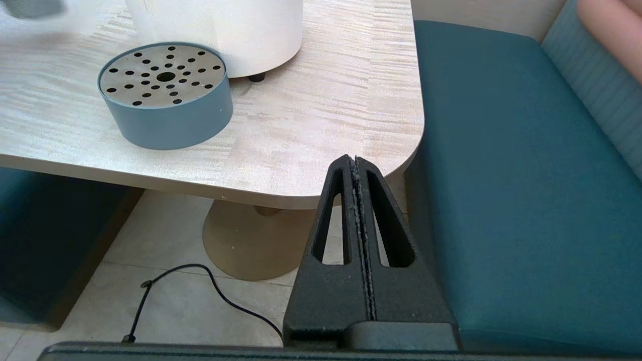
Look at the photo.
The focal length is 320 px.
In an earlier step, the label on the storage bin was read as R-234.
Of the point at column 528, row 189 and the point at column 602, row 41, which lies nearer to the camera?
The point at column 528, row 189

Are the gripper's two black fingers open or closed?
Closed.

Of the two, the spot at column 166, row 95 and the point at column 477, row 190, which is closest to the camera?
The spot at column 166, row 95

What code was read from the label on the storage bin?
R-234.

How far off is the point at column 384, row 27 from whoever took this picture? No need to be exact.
48 centimetres

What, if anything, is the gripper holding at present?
Nothing.

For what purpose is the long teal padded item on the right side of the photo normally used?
It is normally used for people to sit on.

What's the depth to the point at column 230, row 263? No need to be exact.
104 centimetres

